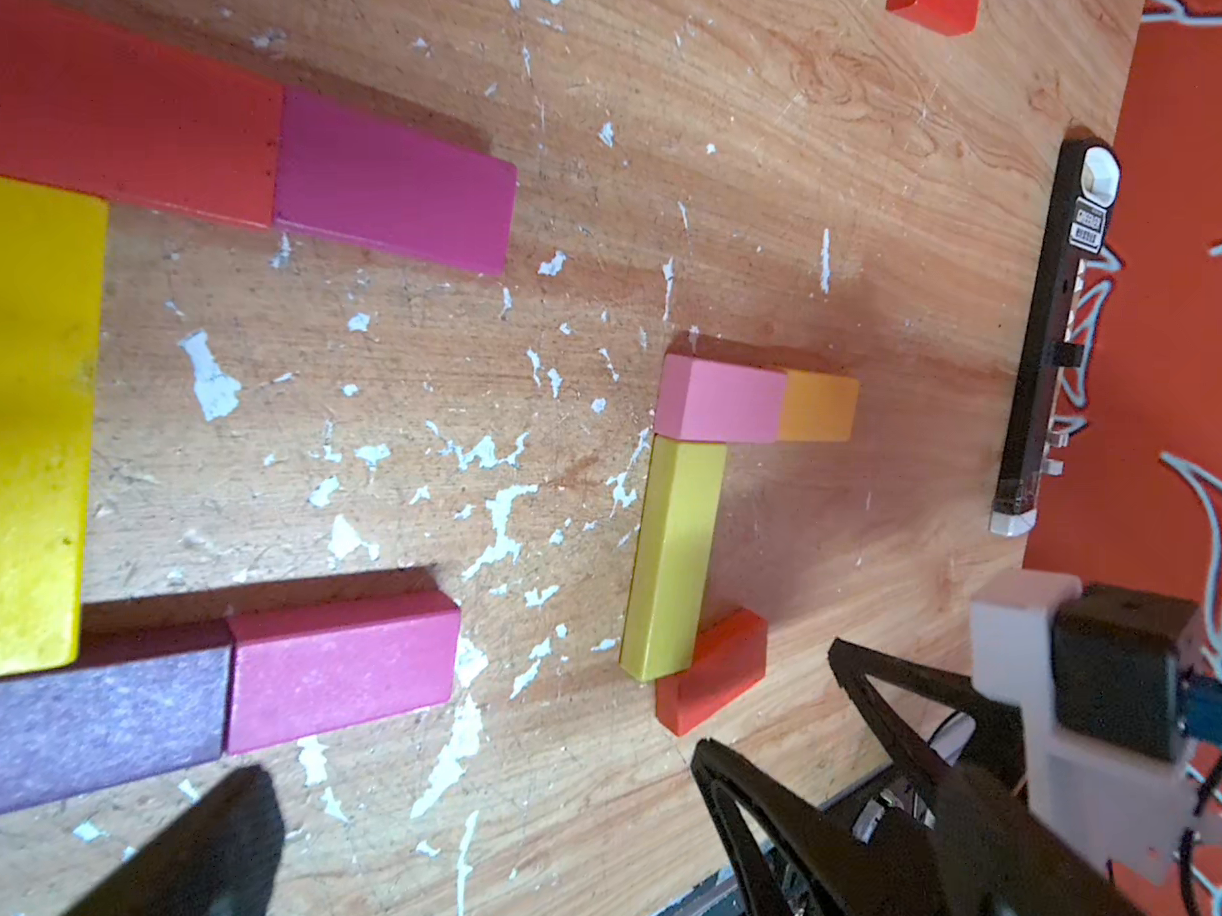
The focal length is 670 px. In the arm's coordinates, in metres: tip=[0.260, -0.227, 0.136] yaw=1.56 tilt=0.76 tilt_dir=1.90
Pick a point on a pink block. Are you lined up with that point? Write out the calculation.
Pink block: pixel (336, 666)
Going straight down, the gripper lands at: (315, 541)
Error right in the image ~ -0.003 m
Error up in the image ~ -0.027 m
Image right, in the arm's axes = (cos(yaw), sin(yaw)) = (cos(1.56), sin(1.56)) = (0.011, 1.000)
Image up, in the arm's axes = (-sin(yaw), cos(yaw)) = (-1.000, 0.011)
Move = error right * image right + error up * image up = -0.003 * (0.011, 1.000) + (-0.027) * (-1.000, 0.011) = (0.027, -0.003) m
Target = tip + move = (0.260, -0.227) + (0.027, -0.003) = (0.287, -0.230) m
Distance to move = sqrt(0.027**2 + (-0.003)**2) = 0.027 m
Lined up (within 0.02 m)? 0.027 >= 0.02, so no
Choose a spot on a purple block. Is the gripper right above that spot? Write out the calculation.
Purple block: pixel (376, 186)
Going straight down, the gripper lands at: (315, 541)
Error right in the image ~ 0.017 m
Error up in the image ~ 0.085 m
Image right, in the arm's axes = (cos(yaw), sin(yaw)) = (cos(1.56), sin(1.56)) = (0.011, 1.000)
Image up, in the arm's axes = (-sin(yaw), cos(yaw)) = (-1.000, 0.011)
Move = error right * image right + error up * image up = 0.017 * (0.011, 1.000) + 0.085 * (-1.000, 0.011) = (-0.085, 0.018) m
Target = tip + move = (0.260, -0.227) + (-0.085, 0.018) = (0.175, -0.209) m
Distance to move = sqrt((-0.085)**2 + 0.018**2) = 0.087 m
Lined up (within 0.02 m)? 0.087 >= 0.02, so no
